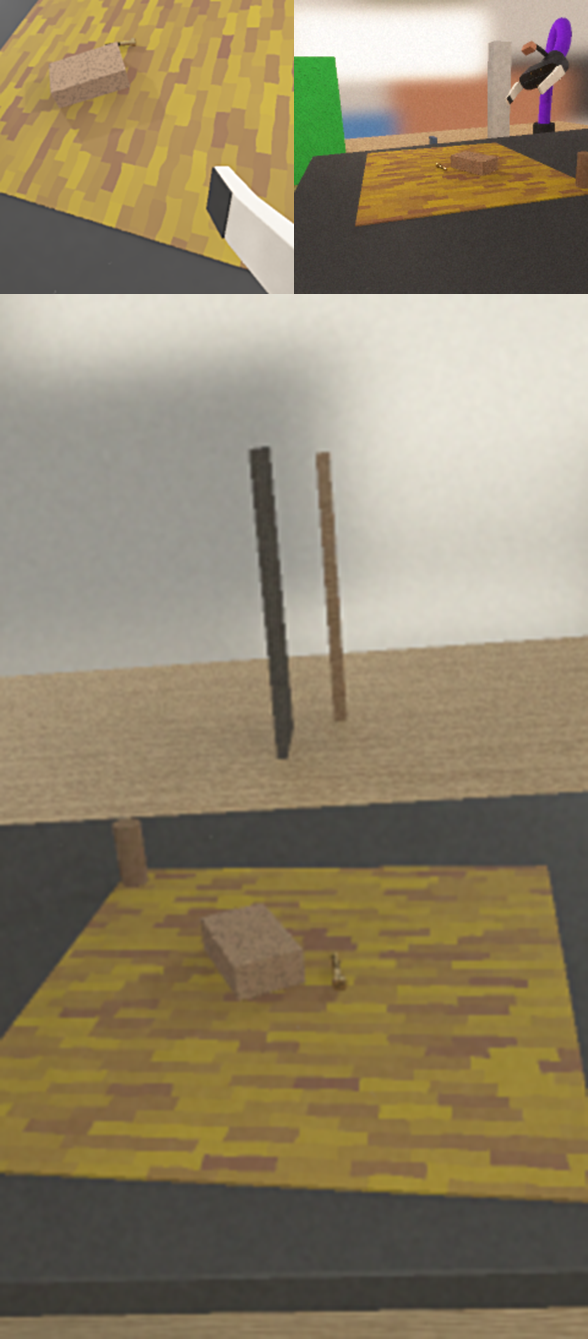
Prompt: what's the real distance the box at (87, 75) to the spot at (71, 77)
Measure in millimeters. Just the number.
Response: 22

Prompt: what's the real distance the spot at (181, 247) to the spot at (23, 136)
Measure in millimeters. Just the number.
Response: 223

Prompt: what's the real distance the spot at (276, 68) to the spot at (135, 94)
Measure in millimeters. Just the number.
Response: 159

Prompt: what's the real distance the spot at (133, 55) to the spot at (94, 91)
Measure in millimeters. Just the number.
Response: 83

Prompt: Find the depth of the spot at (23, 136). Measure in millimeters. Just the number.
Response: 368

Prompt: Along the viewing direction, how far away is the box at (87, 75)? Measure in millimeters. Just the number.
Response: 363

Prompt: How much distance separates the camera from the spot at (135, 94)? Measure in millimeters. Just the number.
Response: 377

